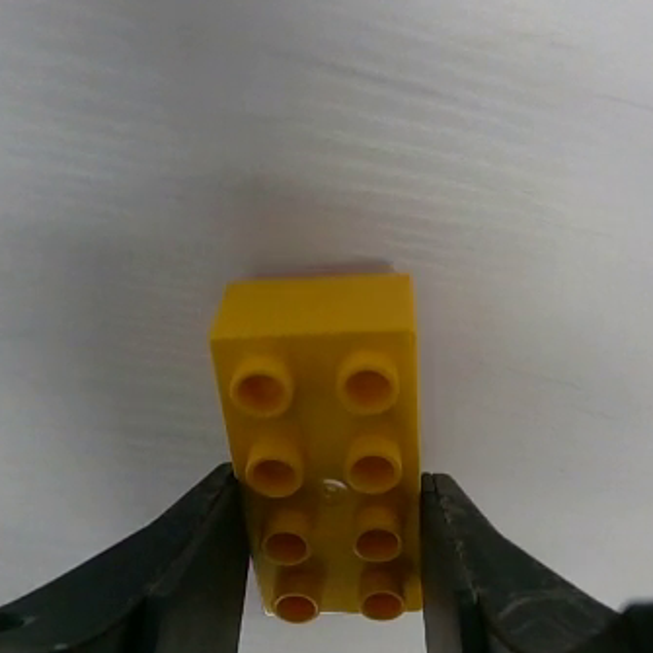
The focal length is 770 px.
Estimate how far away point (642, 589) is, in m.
0.20
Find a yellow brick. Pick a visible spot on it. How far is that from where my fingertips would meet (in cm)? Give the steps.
Where the fingertips would meet: at (335, 487), depth ≈ 14.9 cm
Yellow brick: at (314, 353), depth ≈ 11.8 cm
Forward = object depth - fingertip depth = 11.8 - 14.9 = -3.1 cm
Right of the fingertips ≈ -0.2 cm
Down from the fingertips ≈ -2.4 cm
Straight-line distance = √(forward² + right² + down²) = √((-3.1)² + (-0.2)² + (-2.4)²) = 3.9 cm
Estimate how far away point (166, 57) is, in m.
0.11
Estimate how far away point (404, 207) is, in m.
0.13
